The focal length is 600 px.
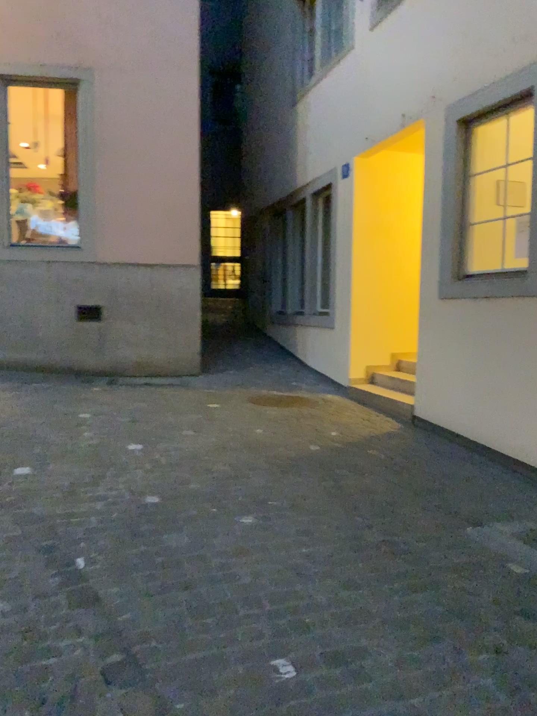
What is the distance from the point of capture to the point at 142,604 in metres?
2.32

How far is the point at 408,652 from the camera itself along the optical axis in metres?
2.10

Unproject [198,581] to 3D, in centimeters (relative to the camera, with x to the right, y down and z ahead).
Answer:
(-29, 98, 251)

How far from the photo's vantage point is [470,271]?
15.5ft

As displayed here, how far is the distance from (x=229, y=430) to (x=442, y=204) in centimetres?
246

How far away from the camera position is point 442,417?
4793 mm

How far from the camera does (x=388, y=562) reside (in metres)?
2.76

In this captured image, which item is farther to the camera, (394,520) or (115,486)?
(115,486)

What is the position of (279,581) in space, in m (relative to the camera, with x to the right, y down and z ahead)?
(0.05, 0.99, 2.55)

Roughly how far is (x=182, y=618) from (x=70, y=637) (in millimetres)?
401

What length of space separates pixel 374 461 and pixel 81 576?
2.27m

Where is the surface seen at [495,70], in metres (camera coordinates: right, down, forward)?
(1.59, -1.96, 4.16)

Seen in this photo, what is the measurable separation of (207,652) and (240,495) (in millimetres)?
1429

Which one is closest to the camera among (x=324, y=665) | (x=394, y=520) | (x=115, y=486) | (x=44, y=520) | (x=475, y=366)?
(x=324, y=665)

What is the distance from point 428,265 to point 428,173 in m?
0.74

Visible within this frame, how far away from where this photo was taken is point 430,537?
3045 millimetres

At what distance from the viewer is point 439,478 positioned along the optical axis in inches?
154

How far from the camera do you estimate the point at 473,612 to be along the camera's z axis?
2.36m

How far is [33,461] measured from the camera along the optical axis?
12.4 ft

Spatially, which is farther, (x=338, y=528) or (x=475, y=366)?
(x=475, y=366)

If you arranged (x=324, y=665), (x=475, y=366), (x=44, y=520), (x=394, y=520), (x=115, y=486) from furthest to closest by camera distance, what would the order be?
(x=475, y=366) > (x=115, y=486) > (x=394, y=520) > (x=44, y=520) > (x=324, y=665)

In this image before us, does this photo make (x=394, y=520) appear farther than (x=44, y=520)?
Yes

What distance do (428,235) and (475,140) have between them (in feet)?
2.58
